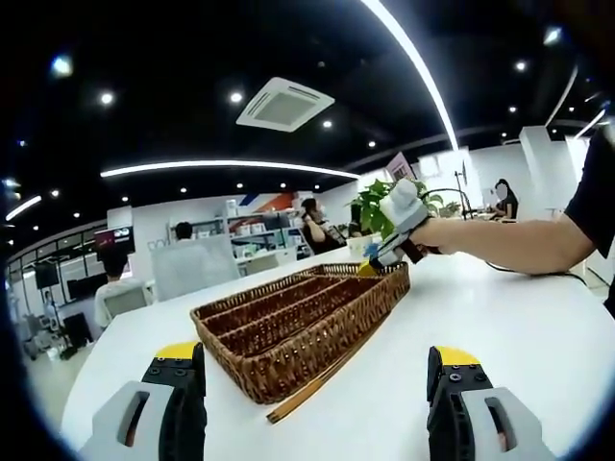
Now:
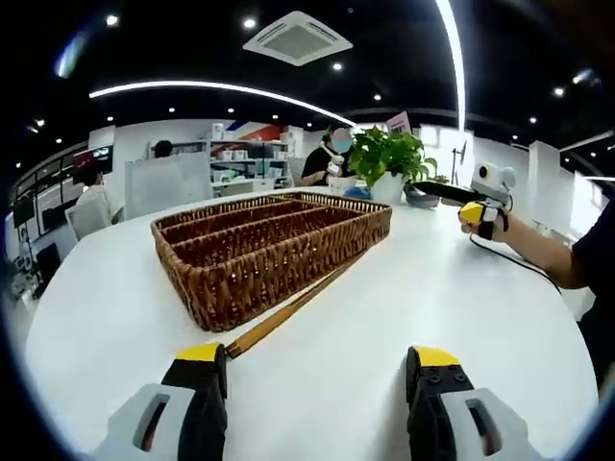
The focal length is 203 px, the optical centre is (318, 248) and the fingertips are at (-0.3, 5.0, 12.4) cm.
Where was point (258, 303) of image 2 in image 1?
[301, 377]
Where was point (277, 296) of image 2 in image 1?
[316, 369]
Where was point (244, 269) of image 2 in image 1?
[286, 354]
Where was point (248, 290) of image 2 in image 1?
[291, 369]
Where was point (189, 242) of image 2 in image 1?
[233, 333]
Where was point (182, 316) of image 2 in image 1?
[234, 393]
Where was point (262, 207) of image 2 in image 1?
[290, 289]
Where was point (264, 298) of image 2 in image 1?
[306, 372]
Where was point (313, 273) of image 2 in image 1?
[345, 344]
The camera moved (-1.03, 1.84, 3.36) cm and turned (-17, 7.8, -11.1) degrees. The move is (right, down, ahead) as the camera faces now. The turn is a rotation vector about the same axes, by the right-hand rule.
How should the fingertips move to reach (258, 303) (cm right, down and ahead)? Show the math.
In image 1: (301, 377)
Lens distortion: too large to triangulate
Depth ≈ 15.0 cm
Right of the camera ≈ -4.6 cm
Down from the camera ≈ 4.2 cm
From the fingertips = (right, down, depth) − fingertips = (-4.6, 4.2, 15.0) − (-0.3, 5.0, 12.4) = (-4.3, -0.8, 2.6) cm
Would closing now pinch that exact spot? no
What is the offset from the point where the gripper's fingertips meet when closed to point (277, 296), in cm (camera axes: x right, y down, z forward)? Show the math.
In image 1: (316, 369)
Lens distortion: too large to triangulate
Depth ≈ 16.4 cm
Right of the camera ≈ -3.4 cm
Down from the camera ≈ 4.0 cm
From the fingertips = (right, down, depth) − fingertips = (-3.4, 4.0, 16.4) − (-0.3, 5.0, 12.4) = (-3.1, -1.0, 4.0) cm
Would closing now pinch that exact spot? no
